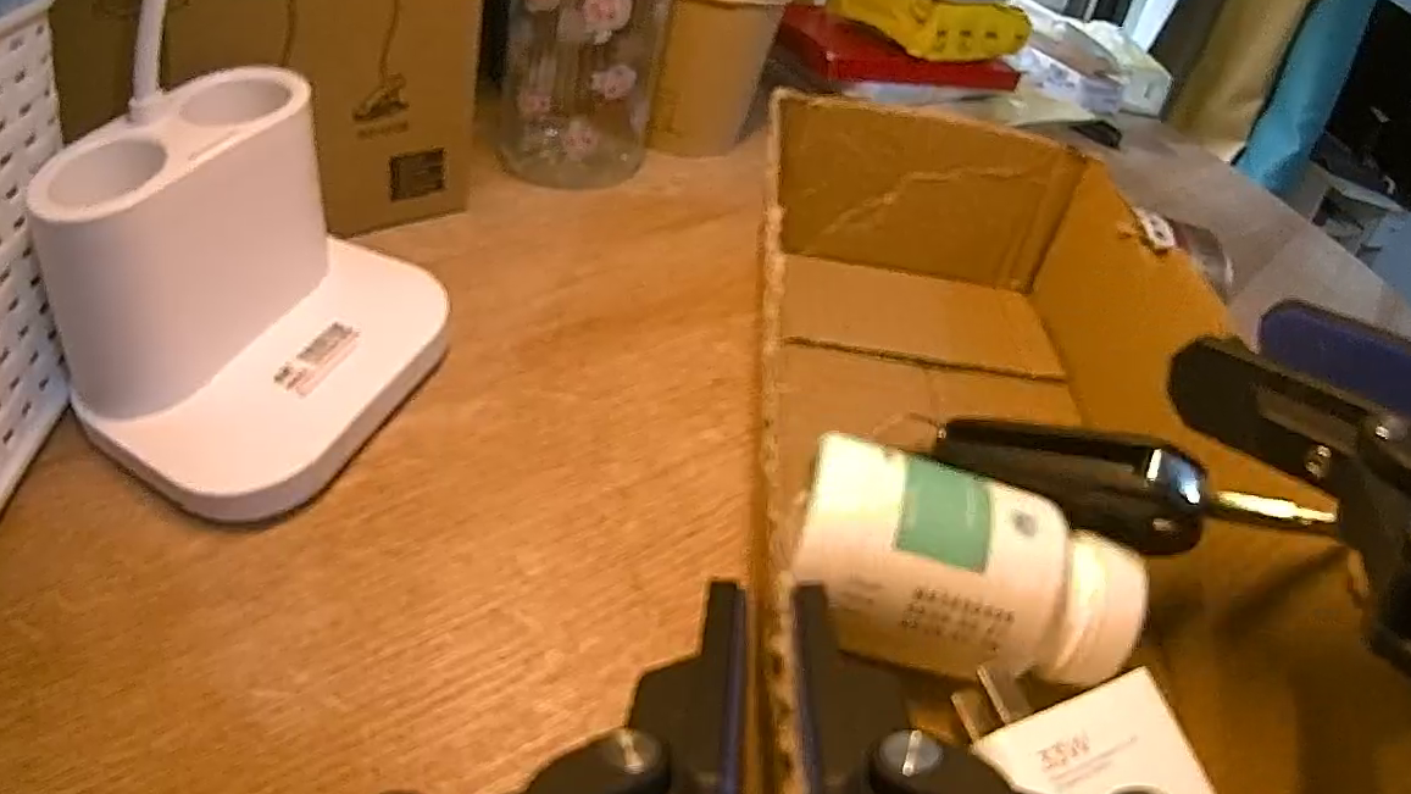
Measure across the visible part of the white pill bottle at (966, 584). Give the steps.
Real span ≈ 4.0 cm
Edges: (942, 674), (995, 482)
Span in the image = √((995 − 942)² + (674 − 482)²) = 199 px
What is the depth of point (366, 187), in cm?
22.9
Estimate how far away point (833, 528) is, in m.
0.135
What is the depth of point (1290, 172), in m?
0.893
